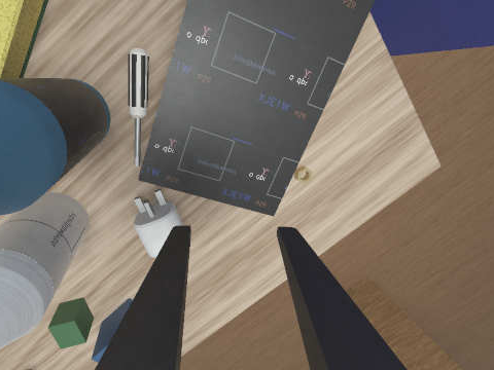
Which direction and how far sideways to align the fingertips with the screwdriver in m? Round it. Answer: left: 0.07 m
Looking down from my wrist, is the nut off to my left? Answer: no
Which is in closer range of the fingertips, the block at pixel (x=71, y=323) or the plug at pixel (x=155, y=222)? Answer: the plug
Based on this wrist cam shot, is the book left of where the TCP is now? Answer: no
